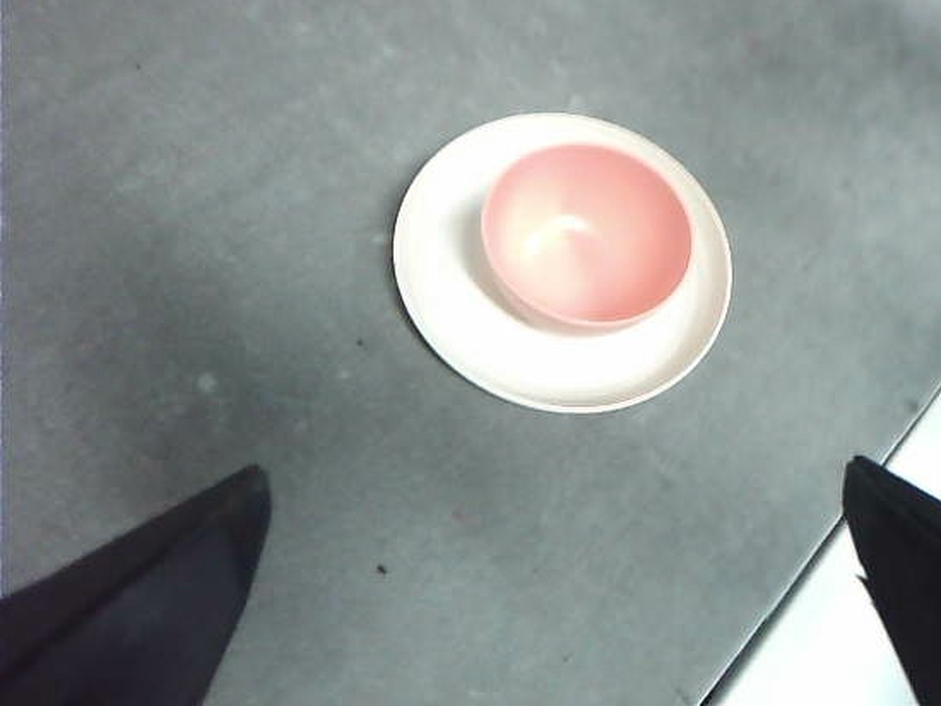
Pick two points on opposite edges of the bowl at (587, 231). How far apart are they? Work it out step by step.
Physical size ≈ 12.0 cm
Opposite edges: (482, 210), (688, 261)
Size in the image = √((688 − 482)² + (261 − 210)²) = 212 px
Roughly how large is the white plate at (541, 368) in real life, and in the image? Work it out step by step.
Physical size ≈ 20.3 cm
Opposite edges: (394, 262), (729, 262)
Size in the image = 729 − 394 = 335 px
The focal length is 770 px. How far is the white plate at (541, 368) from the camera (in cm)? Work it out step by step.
Distance from the camera = focal length × physical size / size in the image = 770 × 20.3 / 335 = 46.7 cm
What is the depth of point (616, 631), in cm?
38.8
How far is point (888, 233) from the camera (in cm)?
53.4
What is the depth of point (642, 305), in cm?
44.6
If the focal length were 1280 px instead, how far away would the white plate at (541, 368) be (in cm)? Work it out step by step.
Distance from the camera = focal length × physical size / size in the image = 1280 × 20.3 / 335 = 77.6 cm
